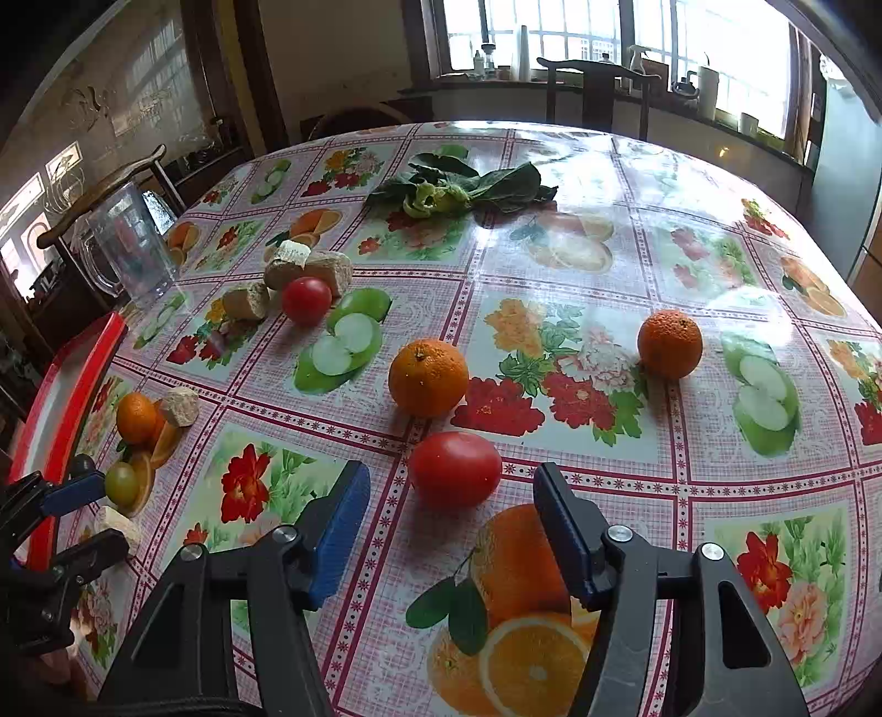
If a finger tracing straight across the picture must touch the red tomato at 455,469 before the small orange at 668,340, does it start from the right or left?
Left
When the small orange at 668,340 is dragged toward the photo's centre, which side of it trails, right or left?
Right
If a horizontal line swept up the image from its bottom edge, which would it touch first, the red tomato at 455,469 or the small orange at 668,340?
The red tomato
